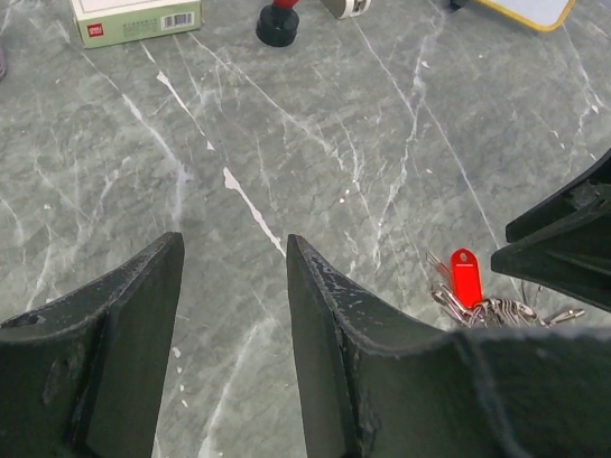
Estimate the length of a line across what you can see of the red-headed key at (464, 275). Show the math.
Physical size ≈ 4.5 cm
Opposite edges: (461, 248), (469, 308)
Size in the image = √((469 − 461)² + (308 − 248)²) = 61 px
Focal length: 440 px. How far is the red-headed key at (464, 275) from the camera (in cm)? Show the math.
Depth = focal length × physical size / size in the image = 440 × 4.5 / 61 = 32.5 cm
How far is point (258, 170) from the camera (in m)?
0.360
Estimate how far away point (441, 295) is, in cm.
32.9
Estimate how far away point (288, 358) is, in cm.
28.9
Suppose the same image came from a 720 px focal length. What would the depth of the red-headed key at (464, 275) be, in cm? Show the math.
Depth = focal length × physical size / size in the image = 720 × 4.5 / 61 = 53.1 cm
